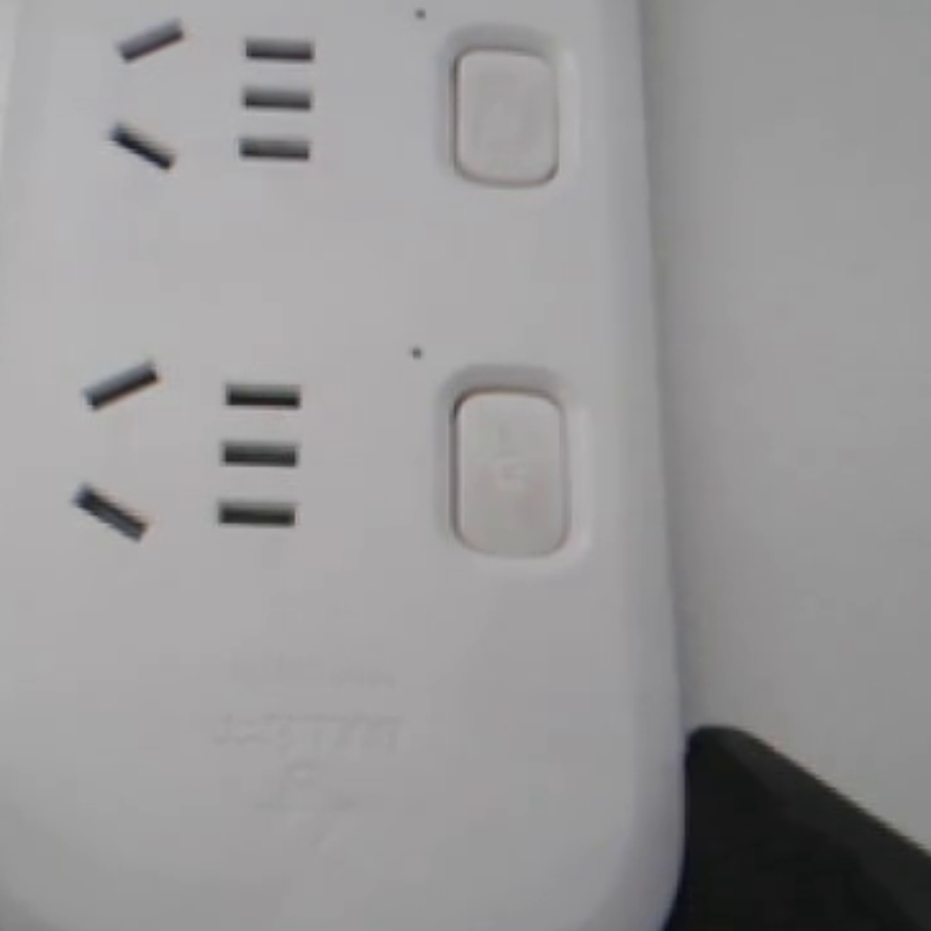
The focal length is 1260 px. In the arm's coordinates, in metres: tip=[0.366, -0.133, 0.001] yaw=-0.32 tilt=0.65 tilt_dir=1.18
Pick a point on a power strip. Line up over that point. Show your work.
Power strip: at (303, 542)
Spot straight below the gripper: (315, 869)
Gap right in the image ≈ -0.002 m
Gap up in the image ≈ 0.029 m
Image right, in the arm's axes = (cos(yaw), sin(yaw)) = (cos(-0.32), sin(-0.32)) = (0.949, -0.315)
Image up, in the arm's axes = (-sin(yaw), cos(yaw)) = (0.315, 0.949)
Move = gap right · image right + gap up · image up = -0.002 · (0.949, -0.315) + 0.029 · (0.315, 0.949) = (0.007, 0.028) m
Target = tip + move = (0.366, -0.133) + (0.007, 0.028) = (0.373, -0.105) m
Length of the move = √(0.007² + 0.028²) = 0.029 m
Lined up to begin with (within 0.02 m)? 0.029 ≥ 0.02, so no
